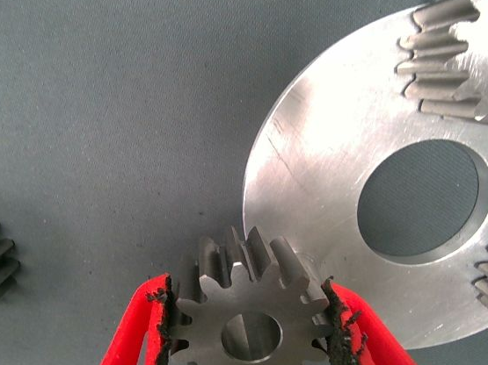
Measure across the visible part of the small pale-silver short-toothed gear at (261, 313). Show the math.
Actual size ≈ 3.7 cm
Edge pixels: (172, 317), (323, 311)
Size in the image = √((323 − 172)² + (317 − 311)²) = 151 px
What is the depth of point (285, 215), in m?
0.130
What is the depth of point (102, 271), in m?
0.146
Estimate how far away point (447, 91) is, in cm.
9.2
